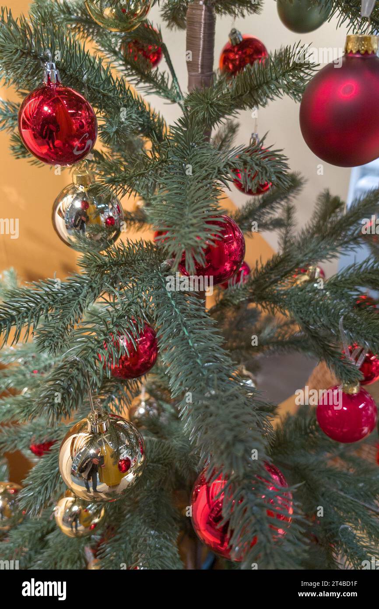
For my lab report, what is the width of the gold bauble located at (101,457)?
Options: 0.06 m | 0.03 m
0.06 m
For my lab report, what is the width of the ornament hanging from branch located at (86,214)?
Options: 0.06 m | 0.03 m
0.06 m
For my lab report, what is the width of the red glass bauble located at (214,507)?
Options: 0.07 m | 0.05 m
0.07 m
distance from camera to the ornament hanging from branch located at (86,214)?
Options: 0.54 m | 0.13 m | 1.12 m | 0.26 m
0.54 m
